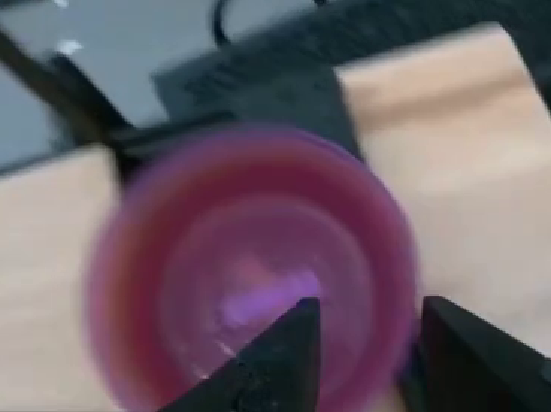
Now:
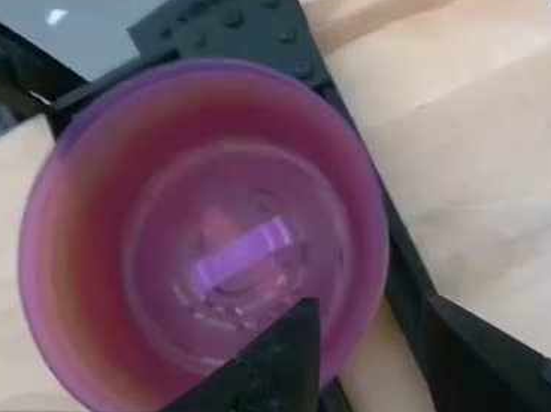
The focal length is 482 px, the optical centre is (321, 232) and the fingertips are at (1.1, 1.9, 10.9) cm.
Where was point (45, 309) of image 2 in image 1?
[97, 319]
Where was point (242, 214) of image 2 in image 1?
[273, 263]
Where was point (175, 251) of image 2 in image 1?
[210, 286]
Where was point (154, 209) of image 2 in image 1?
[197, 246]
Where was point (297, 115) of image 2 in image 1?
[347, 184]
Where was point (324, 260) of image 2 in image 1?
[348, 313]
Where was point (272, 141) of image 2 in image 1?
[312, 201]
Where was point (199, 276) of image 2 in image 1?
[228, 312]
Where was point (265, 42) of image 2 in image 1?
[313, 117]
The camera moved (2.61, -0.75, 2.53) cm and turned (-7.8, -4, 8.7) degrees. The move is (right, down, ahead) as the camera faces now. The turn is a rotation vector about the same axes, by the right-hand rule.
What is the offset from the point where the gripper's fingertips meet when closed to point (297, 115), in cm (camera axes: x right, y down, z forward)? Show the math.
Match in image 1: (347, 184)
Lens distortion: small
With the camera's turn undone = (347, 184) rotated by (7.8, 4, -8.7) degrees = (369, 110)
Disparity in x = 369 - 297 = 72 px
Pixels from centre = 369 - 321 = 48 px
Depth = (focal length × move right - pixels from centre × move ahead) / disparity = (482 × 2.61 - 48 × 2.53) / 72 = (1258.02 - 121.44) / 72 = 1136.58 / 72 = 15.8 cm
Right of the camera = (x - centre x) × depth / focal length = (297 - 321) × 15.8 / 482 = -0.8 cm
Down from the camera = (y - centre y) × depth / focal length = (115 - 232) × 15.8 / 482 = -3.8 cm
From the fingertips = (right, down, depth) - fingertips = (-0.8, -3.8, 15.8) - (1.1, 1.9, 10.9) = (-1.9, -5.7, 4.9) cm
Would the fingertips close on that exact spot? no
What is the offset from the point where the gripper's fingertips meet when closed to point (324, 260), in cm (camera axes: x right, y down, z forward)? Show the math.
Match in image 1: (348, 313)
Lens distortion: small
With the camera's turn undone = (348, 313) rotated by (7.8, 4, -8.7) degrees = (388, 240)
Disparity in x = 388 - 324 = 64 px
Pixels from centre = 388 - 321 = 67 px
Depth = (focal length × move right - pixels from centre × move ahead) / disparity = (482 × 2.61 - 67 × 2.53) / 64 = (1258.02 - 169.51) / 64 = 1088.51 / 64 = 17.0 cm
Right of the camera = (x - centre x) × depth / focal length = (324 - 321) × 17.0 / 482 = 0.1 cm
Down from the camera = (y - centre y) × depth / focal length = (260 - 232) × 17.0 / 482 = 1.0 cm
From the fingertips = (right, down, depth) - fingertips = (0.1, 1.0, 17.0) - (1.1, 1.9, 10.9) = (-1.0, -0.9, 6.1) cm
Would the fingertips close on that exact spot? no
